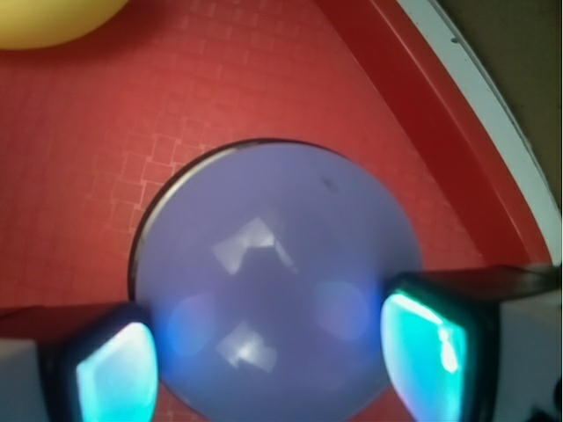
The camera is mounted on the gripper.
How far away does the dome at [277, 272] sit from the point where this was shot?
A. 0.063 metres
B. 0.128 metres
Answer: A
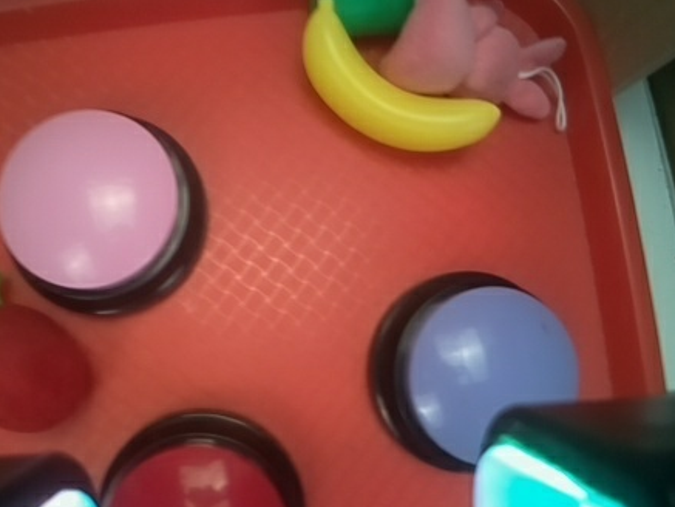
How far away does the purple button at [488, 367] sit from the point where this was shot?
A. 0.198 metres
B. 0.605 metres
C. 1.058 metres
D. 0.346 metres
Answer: A
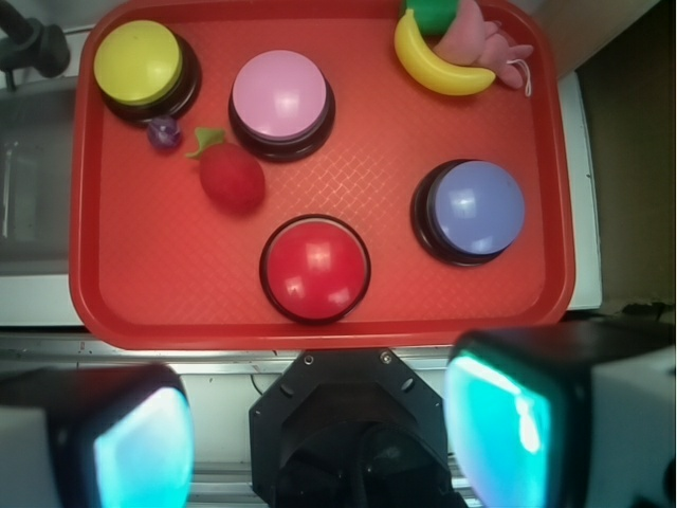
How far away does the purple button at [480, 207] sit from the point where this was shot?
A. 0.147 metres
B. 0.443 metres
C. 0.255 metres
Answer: C
